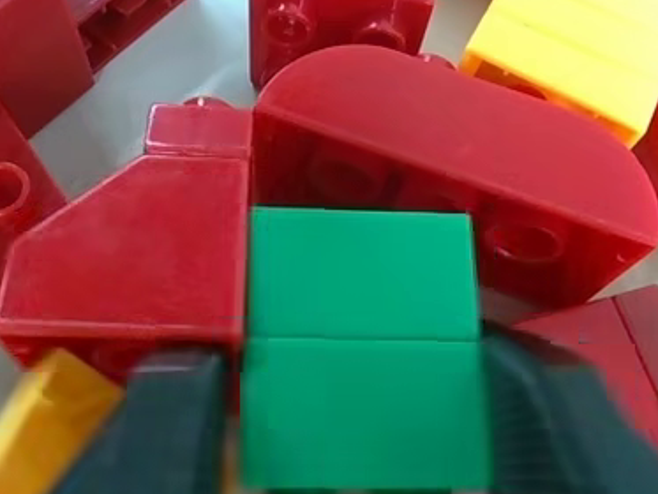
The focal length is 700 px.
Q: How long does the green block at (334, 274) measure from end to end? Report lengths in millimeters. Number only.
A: 30
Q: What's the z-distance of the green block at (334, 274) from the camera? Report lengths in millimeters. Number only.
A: 93
